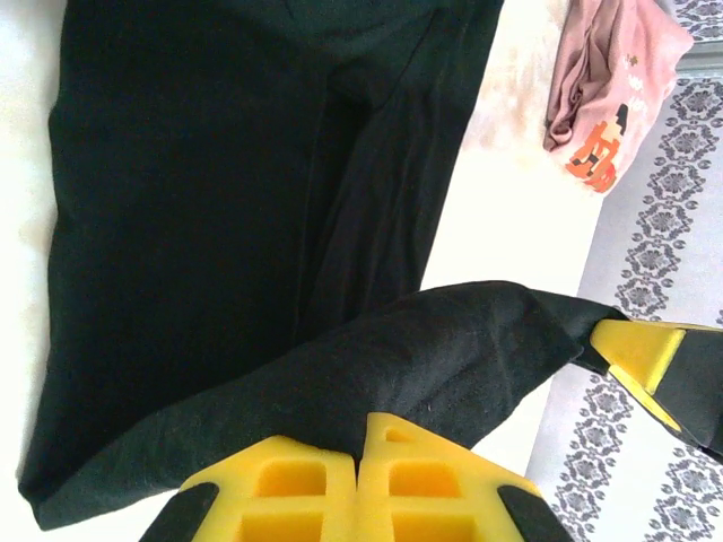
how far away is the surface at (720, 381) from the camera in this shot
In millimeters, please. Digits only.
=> 208
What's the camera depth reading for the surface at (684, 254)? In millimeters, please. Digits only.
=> 645
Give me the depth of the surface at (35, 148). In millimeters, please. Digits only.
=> 154
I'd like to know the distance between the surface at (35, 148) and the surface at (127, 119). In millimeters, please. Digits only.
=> 32
